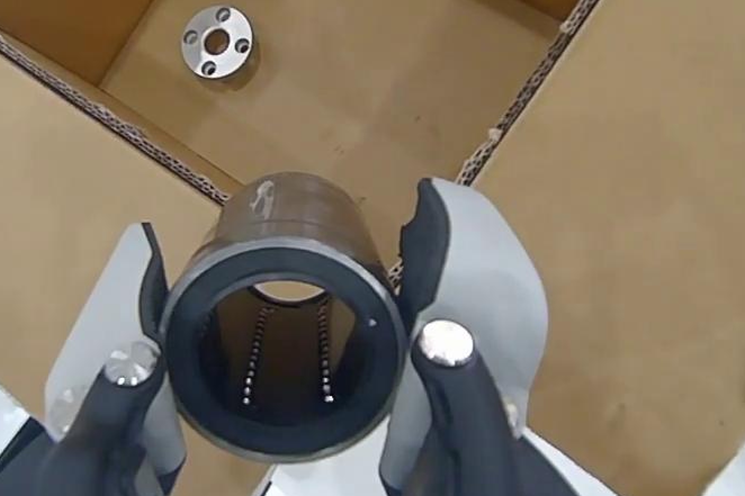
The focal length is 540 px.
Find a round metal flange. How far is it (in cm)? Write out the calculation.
Location: (215, 45)
Edges: (182, 54), (252, 30)
Size in pixels = sqrt((252 - 182)^2 + (54 - 30)^2) = 74 px
Real size ≈ 5.6 cm
Distance = focal length * real size / size in pixels = 540 * 5.6 / 74 = 40.9 cm
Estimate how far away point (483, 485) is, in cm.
6.9
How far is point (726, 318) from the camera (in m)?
0.148
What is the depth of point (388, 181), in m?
0.382
